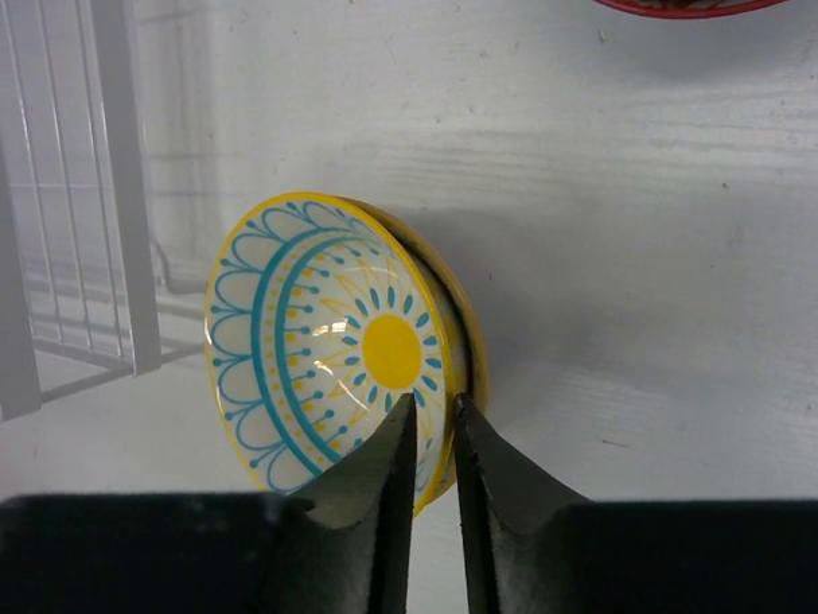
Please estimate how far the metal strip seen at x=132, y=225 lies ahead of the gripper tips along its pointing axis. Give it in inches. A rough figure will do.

About 4 inches

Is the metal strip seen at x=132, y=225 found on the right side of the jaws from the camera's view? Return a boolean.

False

